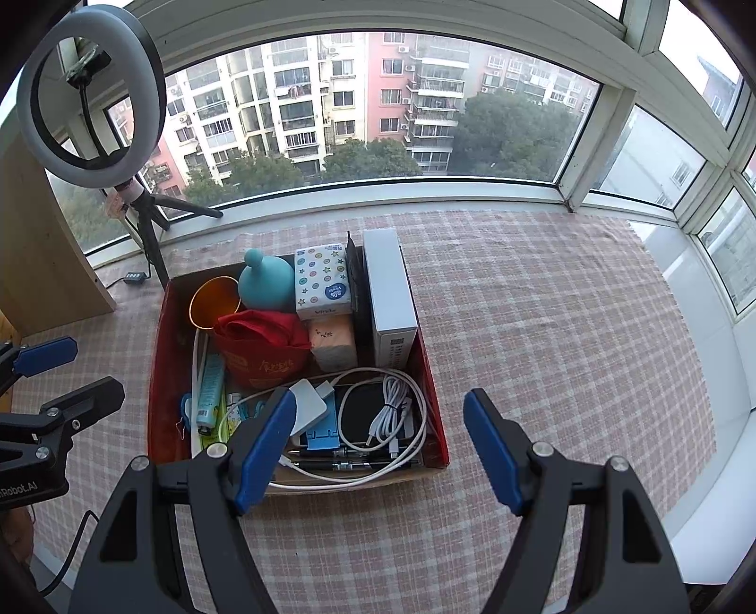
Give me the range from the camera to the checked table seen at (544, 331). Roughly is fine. 374mm
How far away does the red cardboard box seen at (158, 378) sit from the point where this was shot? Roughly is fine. 244mm
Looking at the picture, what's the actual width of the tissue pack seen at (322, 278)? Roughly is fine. 51mm
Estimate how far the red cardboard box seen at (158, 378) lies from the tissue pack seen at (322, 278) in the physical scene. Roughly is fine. 217mm
